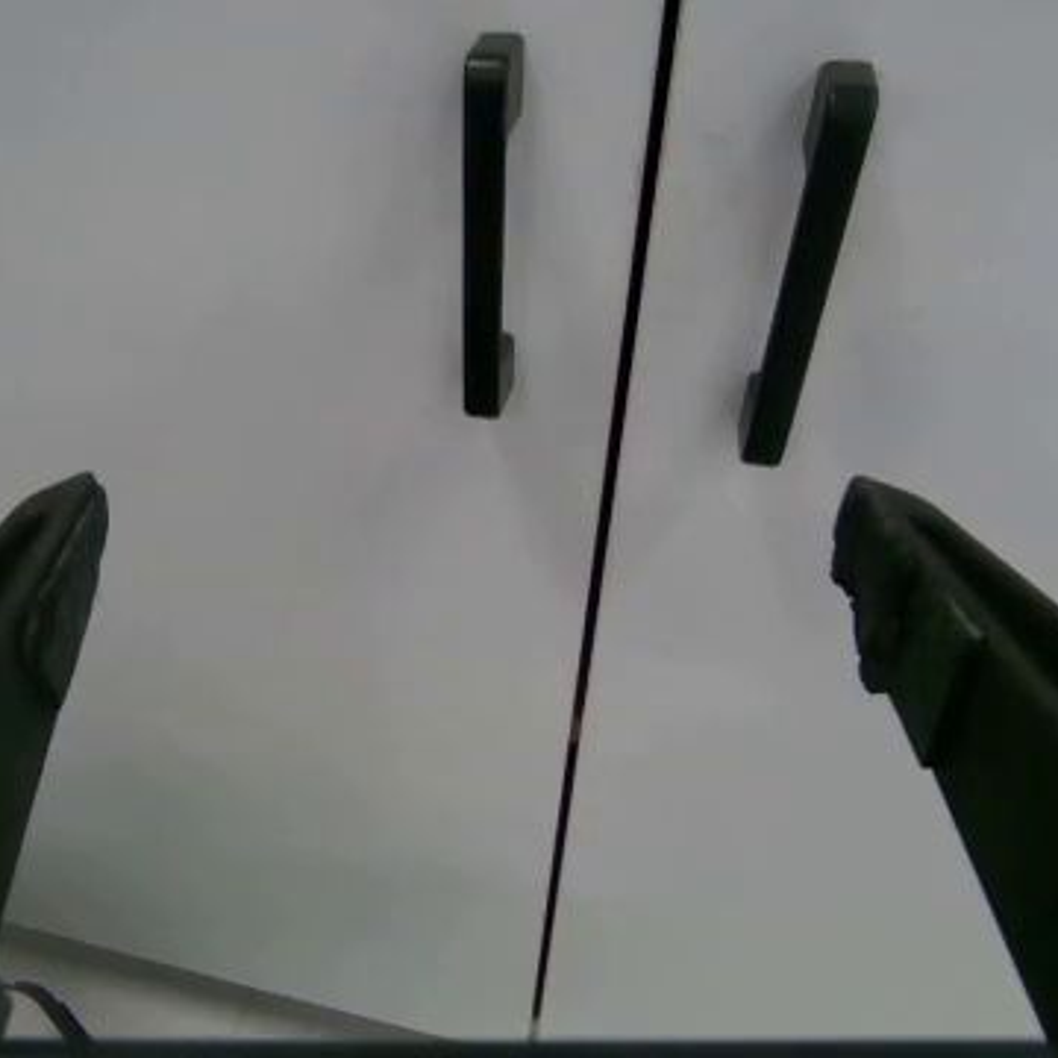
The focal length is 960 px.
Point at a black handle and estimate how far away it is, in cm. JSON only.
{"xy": [841, 113], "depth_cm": 20.7}
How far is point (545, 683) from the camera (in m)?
0.379
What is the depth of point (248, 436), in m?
0.339
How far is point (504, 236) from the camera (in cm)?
24.7
